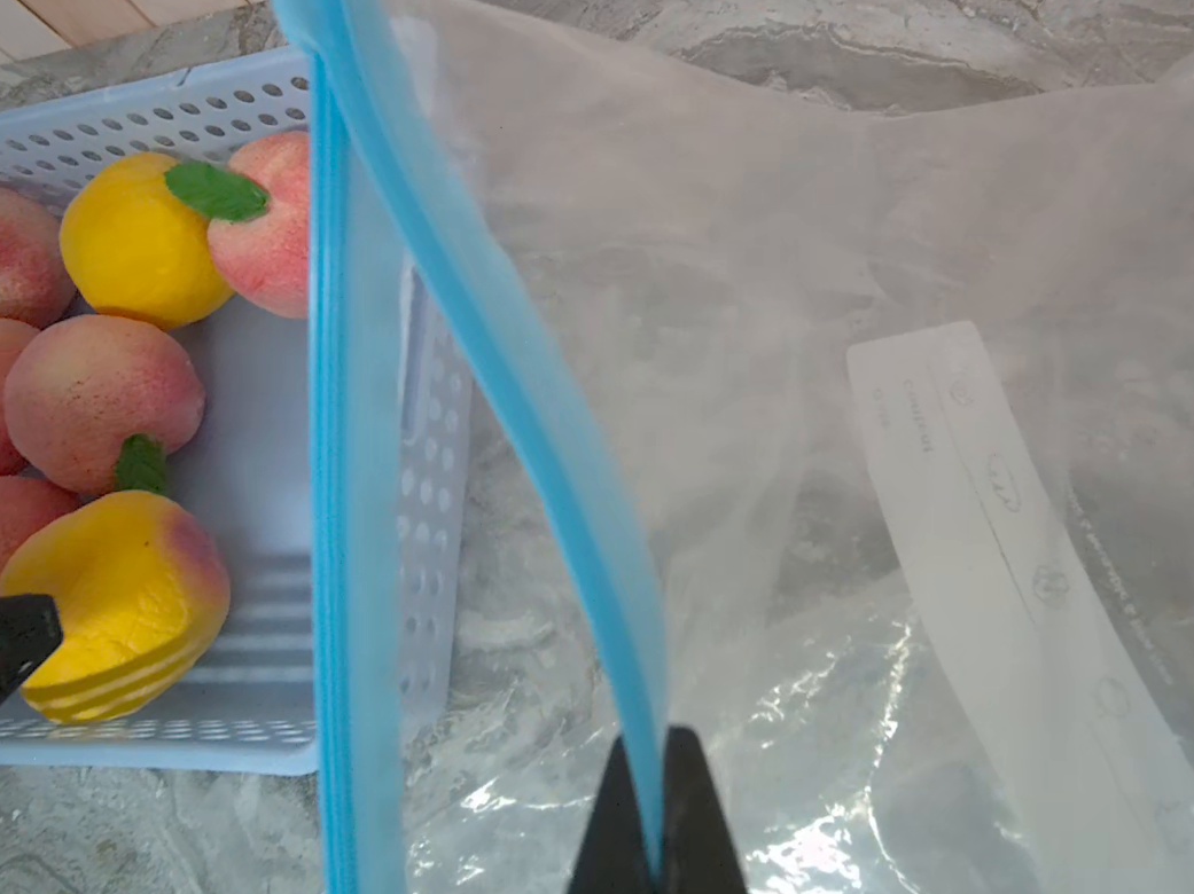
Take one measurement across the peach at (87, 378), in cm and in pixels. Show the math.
True size ≈ 5.4 cm
Opposite edges: (55, 325), (126, 441)
Size in pixels = √((126 − 55)² + (441 − 325)²) = 136 px
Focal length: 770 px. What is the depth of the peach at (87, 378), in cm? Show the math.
Distance = focal length × true size ÷ size in pixels = 770 × 5.4 ÷ 136 = 30.6 cm
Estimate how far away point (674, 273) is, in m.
0.34
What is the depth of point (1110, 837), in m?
0.23
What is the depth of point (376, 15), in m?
0.08
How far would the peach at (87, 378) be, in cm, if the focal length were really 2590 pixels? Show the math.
Distance = focal length × true size ÷ size in pixels = 2590 × 5.4 ÷ 136 = 102.8 cm
